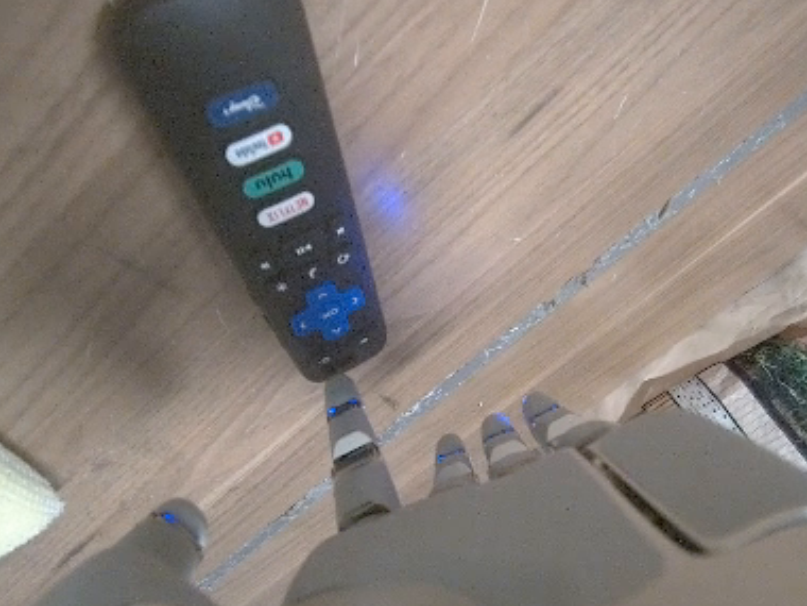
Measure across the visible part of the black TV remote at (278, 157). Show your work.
Actual size ≈ 3.8 cm
Edges: (199, 200), (332, 129)
Apparent size = √((332 - 199)² + (200 - 129)²) = 151 px
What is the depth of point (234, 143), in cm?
11.4
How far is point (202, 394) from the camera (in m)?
0.202
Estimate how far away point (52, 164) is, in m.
0.116
